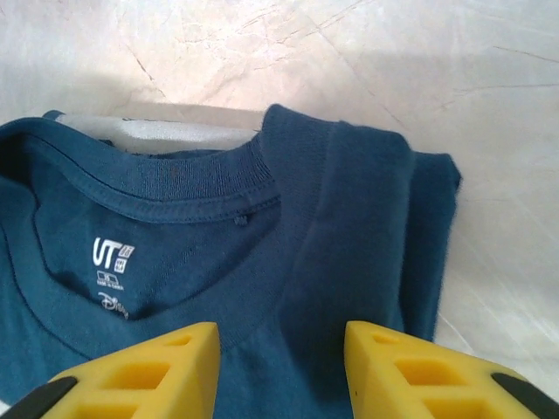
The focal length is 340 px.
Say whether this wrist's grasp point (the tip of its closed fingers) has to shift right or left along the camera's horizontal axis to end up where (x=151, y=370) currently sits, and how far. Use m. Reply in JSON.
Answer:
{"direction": "left", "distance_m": 0.027}

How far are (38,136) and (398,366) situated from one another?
7.07 inches

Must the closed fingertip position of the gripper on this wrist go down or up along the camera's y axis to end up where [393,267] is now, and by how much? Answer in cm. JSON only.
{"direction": "up", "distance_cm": 1.9}

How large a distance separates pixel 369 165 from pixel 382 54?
65 mm

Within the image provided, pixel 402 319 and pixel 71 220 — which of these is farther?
pixel 71 220

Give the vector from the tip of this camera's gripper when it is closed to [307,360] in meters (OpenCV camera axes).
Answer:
(0.008, 0.009, 0.008)

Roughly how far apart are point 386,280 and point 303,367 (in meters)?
0.036

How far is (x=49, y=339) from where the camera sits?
152 mm

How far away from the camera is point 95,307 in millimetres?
143

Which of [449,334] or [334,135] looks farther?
[449,334]

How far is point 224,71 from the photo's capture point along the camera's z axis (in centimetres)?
16.8

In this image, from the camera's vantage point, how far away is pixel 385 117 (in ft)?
0.445

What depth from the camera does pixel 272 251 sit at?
0.116 meters

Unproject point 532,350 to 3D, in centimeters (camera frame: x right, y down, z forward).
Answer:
(8.6, 4.7, 11.4)

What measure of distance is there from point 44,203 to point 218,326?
0.367 feet

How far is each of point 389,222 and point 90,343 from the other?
13.0 cm

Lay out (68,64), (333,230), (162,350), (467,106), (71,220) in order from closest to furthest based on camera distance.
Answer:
(162,350) → (333,230) → (467,106) → (71,220) → (68,64)

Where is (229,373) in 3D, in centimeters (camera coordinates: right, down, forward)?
(-1.6, 5.6, 11.8)

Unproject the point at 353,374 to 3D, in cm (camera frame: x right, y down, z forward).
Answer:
(1.9, 4.0, 8.3)

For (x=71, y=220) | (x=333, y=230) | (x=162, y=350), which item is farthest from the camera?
(x=71, y=220)

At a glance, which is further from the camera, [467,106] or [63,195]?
[63,195]

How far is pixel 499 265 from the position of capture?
0.118 metres

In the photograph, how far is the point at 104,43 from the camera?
8.02 inches

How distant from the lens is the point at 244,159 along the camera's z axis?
0.402 feet

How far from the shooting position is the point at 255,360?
0.115 meters

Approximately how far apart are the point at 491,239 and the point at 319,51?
0.101m

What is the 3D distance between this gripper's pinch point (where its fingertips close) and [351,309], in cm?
2.1
